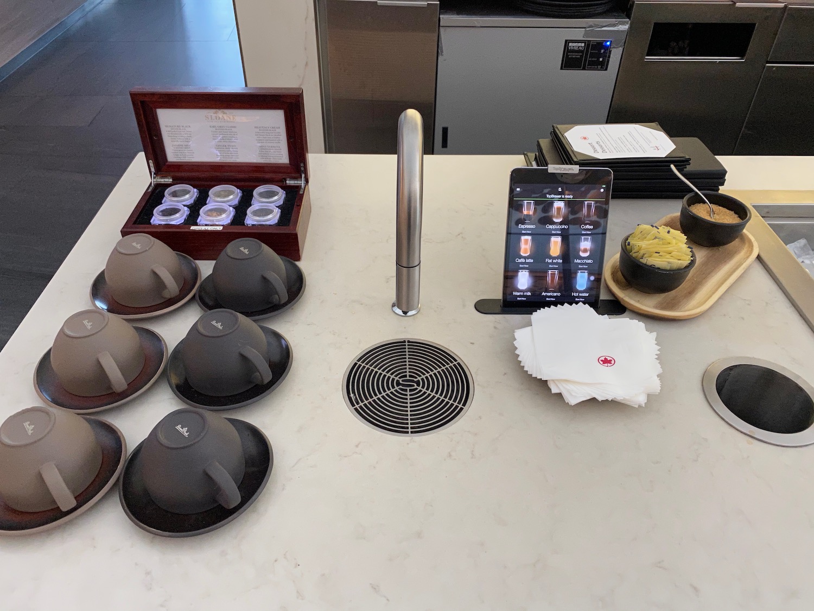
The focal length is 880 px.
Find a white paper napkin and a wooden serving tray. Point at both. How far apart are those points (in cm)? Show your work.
White paper napkin: pixel (589, 354), depth ≈ 100.2 cm
Wooden serving tray: pixel (694, 286), depth ≈ 113.4 cm
Difference in the image plane ≈ 18.3 cm
Depth difference = 113.4 − 100.2 = 13.2 cm
Distance = √(difference in the image plane² + depth difference²) = √(18.3² + 13.2²) = 22.6 cm
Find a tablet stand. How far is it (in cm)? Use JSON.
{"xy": [499, 309], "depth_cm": 111.2}
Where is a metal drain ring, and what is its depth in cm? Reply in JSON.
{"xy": [407, 387], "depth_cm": 100.6}
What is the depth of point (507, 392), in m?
1.003
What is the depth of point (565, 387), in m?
0.979
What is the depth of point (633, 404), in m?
0.970
